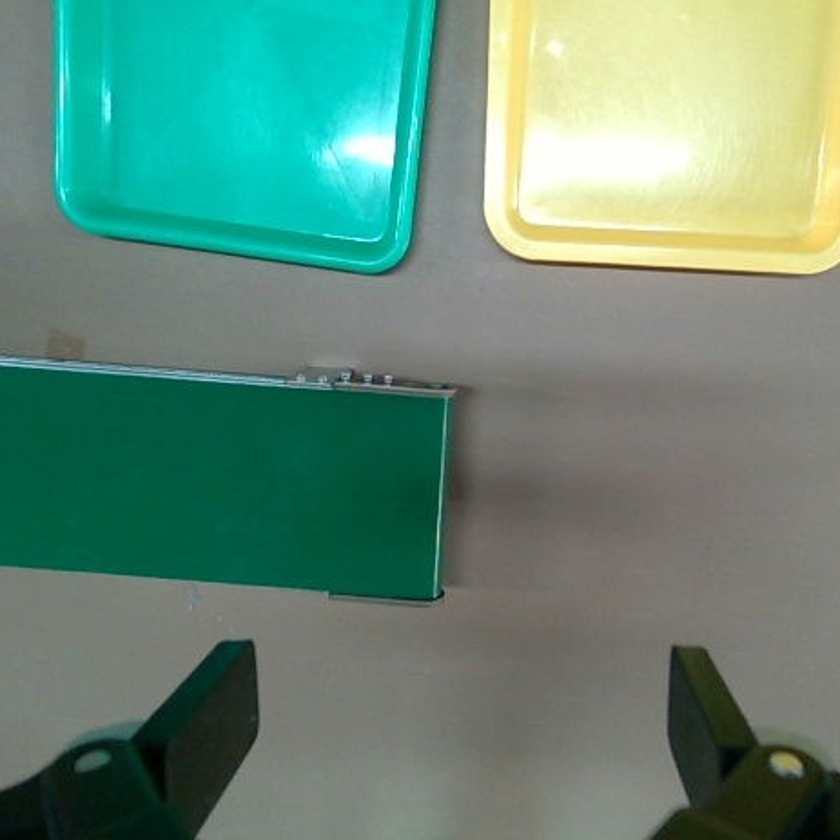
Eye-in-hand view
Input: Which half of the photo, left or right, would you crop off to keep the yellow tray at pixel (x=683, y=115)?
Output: left
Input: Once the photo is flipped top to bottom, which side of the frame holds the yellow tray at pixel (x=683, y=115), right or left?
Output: right
